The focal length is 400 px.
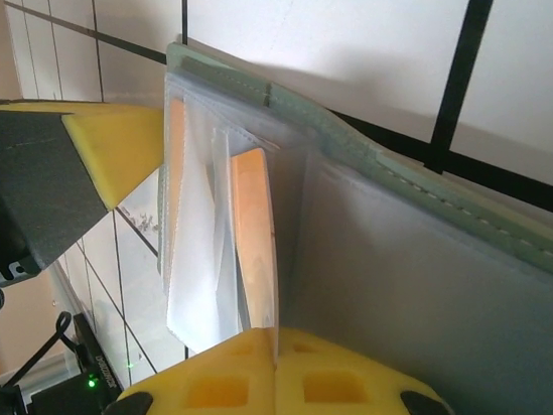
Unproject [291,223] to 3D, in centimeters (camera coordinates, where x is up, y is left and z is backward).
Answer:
(-0.4, -0.4, -10.0)

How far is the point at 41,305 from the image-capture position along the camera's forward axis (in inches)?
25.67

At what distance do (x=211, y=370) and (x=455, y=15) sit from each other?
0.244 ft

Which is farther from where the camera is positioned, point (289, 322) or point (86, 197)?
point (86, 197)

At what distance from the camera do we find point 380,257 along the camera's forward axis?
0.269 feet

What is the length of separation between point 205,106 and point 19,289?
2.122 feet

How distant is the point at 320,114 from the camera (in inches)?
3.58

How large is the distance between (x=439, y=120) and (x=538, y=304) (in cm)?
3.4

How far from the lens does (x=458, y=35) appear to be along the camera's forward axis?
6.7 centimetres

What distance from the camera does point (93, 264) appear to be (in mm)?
344

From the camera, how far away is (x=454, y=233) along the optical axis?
0.069m

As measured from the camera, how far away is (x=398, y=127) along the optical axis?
80mm

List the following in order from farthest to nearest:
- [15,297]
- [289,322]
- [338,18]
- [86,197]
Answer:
[15,297]
[86,197]
[289,322]
[338,18]

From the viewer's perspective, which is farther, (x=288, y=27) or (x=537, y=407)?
(x=288, y=27)

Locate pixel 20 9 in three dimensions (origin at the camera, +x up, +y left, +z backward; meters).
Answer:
(0.181, 0.234, -0.352)

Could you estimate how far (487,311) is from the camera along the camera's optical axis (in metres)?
0.067

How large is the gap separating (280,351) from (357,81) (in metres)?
0.058

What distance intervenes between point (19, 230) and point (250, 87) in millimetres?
97

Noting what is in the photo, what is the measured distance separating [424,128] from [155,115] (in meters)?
0.106

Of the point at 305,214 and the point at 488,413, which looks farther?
the point at 305,214

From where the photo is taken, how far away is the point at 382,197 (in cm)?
7.9

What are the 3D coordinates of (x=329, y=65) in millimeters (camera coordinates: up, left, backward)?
(32, -12, -90)

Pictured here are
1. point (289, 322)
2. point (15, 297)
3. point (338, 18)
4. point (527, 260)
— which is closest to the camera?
point (527, 260)
